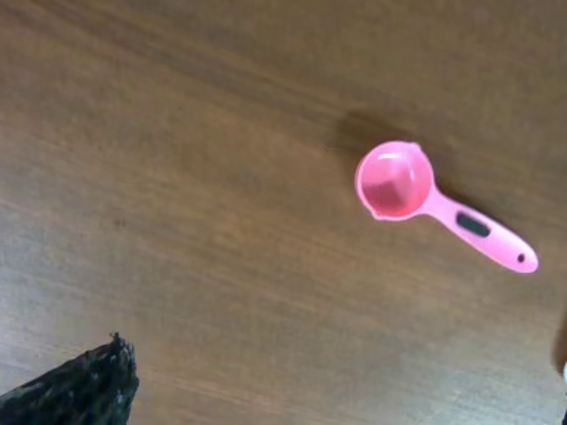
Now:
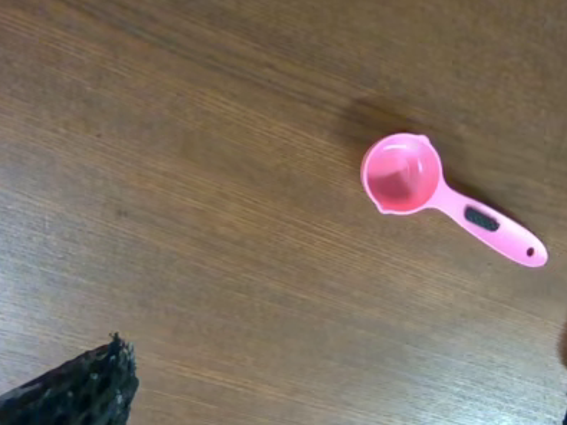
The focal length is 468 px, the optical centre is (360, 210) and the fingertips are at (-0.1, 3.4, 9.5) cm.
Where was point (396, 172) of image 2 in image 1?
[389, 179]
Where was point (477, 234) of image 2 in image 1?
[469, 240]
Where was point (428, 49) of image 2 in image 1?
[417, 65]
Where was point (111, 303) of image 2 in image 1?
[106, 314]
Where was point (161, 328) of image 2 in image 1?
[157, 338]
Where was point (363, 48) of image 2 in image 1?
[356, 64]
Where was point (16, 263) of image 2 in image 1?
[12, 274]
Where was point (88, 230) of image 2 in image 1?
[86, 240]
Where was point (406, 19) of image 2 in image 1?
[396, 37]
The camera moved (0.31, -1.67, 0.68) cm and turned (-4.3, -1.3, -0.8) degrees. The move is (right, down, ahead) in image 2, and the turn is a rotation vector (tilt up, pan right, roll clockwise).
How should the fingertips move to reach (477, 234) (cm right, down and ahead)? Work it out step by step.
Same point in image 1: (469, 240)
Lens distortion: small
Without the rotation = (469, 240) rotated by (4.3, 1.3, 0.8) degrees = (480, 207)
Disparity in y = 207 - 234 = -27 px
Pixels from centre = 207 - 210 = -3 px
Depth = (focal length × move down - pixels from centre × move ahead) / disparity = (468 × (-1.67) - (-3) × 0.68) / (-27) = (-781.56 - (-2.04)) / (-27) = -779.52 / (-27) = 28.9 cm
Right of the camera = (x - centre x) × depth / focal length = (477 - 360) × 28.9 / 468 = 7.2 cm
Down from the camera = (y - centre y) × depth / focal length = (234 - 210) × 28.9 / 468 = 1.5 cm
Offset = (right, down, depth) - fingertips = (7.2, 1.5, 28.9) - (-0.1, 3.4, 9.5) = (7.3, -1.9, 19.4) cm
Between the fingers? no
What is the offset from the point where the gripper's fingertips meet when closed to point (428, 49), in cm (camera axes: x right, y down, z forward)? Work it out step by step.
Same point in image 1: (417, 65)
Lens distortion: small
Without the rotation = (417, 65) rotated by (4.3, 1.3, 0.8) degrees = (432, 26)
Disparity in y = 26 - 49 = -23 px
Pixels from centre = 26 - 210 = -184 px
Depth = (focal length × move down - pixels from centre × move ahead) / disparity = (468 × (-1.67) - (-184) × 0.68) / (-23) = (-781.56 - (-125.12)) / (-23) = -656.44 / (-23) = 28.5 cm
Right of the camera = (x - centre x) × depth / focal length = (428 - 360) × 28.5 / 468 = 4.1 cm
Down from the camera = (y - centre y) × depth / focal length = (49 - 210) × 28.5 / 468 = -9.8 cm
Offset = (right, down, depth) - fingertips = (4.1, -9.8, 28.5) - (-0.1, 3.4, 9.5) = (4.2, -13.2, 19.0) cm
Between the fingers? no
